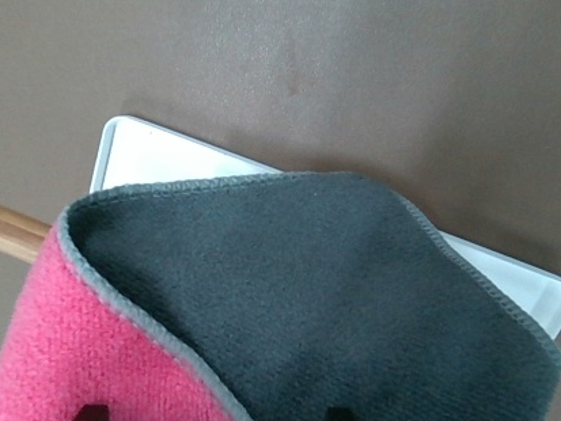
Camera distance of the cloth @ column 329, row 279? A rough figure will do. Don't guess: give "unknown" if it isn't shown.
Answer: About 7 inches.
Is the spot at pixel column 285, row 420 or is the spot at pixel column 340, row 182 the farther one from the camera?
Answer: The spot at pixel column 340, row 182.
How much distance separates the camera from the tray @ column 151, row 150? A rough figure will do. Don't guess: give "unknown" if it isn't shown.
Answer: About 10 inches.
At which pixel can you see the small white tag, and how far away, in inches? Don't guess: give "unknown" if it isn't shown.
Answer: unknown
